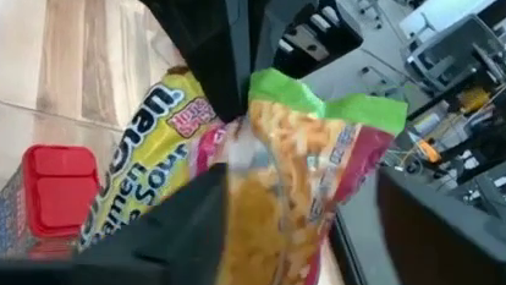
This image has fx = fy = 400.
If one sentence says the red box at column 61, row 184 is not left of centre and another says the red box at column 61, row 184 is not right of centre, which sentence is correct, the first or the second?
1. the first
2. the second
2

If you cut the photo in half but wanted to keep the part of the red box at column 61, row 184, which half would you throw away, right or left?
1. left
2. right
2

